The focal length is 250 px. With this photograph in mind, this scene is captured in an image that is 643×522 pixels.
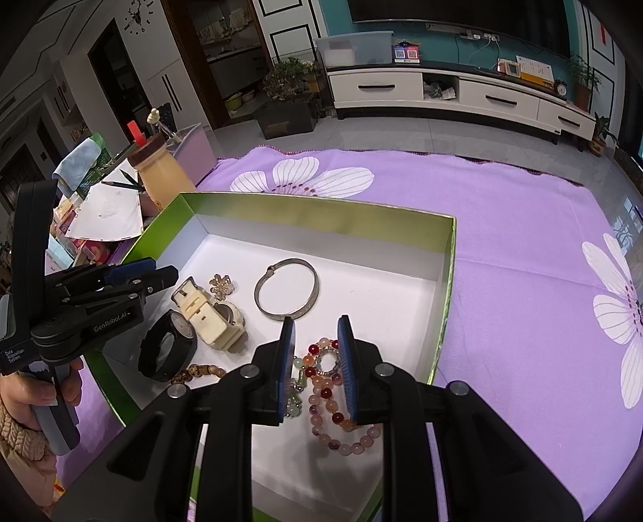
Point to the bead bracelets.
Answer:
(334,405)

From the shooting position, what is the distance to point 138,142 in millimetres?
245

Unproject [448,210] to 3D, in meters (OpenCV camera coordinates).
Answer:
(0.142, -0.055, 0.238)

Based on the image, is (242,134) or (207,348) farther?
(242,134)

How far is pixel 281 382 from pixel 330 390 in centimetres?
9.0

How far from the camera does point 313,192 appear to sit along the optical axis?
304mm

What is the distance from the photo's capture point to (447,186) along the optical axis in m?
0.261

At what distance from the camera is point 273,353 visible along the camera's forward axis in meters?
0.090

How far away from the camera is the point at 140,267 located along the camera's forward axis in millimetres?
195

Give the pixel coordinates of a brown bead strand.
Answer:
(197, 371)

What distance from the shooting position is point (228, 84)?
2.313m

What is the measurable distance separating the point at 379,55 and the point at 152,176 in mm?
1544

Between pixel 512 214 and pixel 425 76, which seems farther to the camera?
pixel 425 76

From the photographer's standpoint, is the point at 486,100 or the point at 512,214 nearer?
the point at 512,214

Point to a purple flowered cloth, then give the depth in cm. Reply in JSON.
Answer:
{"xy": [522, 249], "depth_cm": 18.5}

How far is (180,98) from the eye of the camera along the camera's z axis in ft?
6.213

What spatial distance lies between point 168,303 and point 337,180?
0.848 feet

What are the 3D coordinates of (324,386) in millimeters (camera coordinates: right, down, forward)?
(4, 85, 153)

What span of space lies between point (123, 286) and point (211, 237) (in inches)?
6.47

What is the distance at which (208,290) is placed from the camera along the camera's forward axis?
0.239 m
